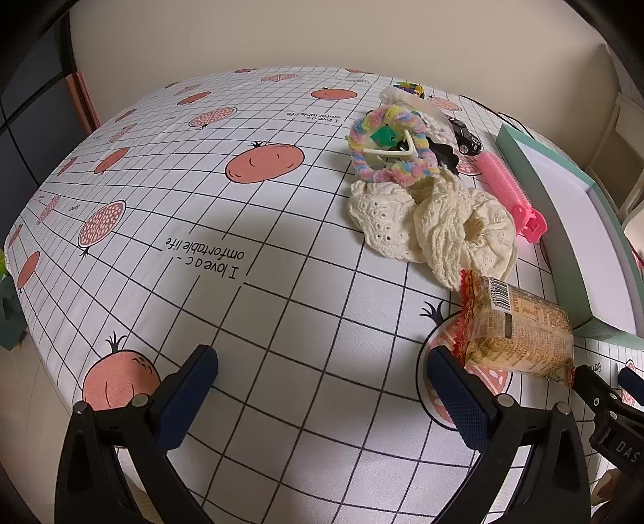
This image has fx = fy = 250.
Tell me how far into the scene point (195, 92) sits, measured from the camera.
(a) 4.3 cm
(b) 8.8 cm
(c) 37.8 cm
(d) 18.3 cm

(c) 37.8 cm

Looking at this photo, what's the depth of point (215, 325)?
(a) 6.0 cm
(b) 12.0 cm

(b) 12.0 cm

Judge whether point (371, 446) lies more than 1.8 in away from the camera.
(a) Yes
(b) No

(a) Yes

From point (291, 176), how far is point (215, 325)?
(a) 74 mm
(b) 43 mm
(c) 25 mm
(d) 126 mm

(d) 126 mm

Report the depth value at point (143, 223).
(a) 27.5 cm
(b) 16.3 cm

(b) 16.3 cm

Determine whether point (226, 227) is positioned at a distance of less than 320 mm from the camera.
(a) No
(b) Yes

(b) Yes

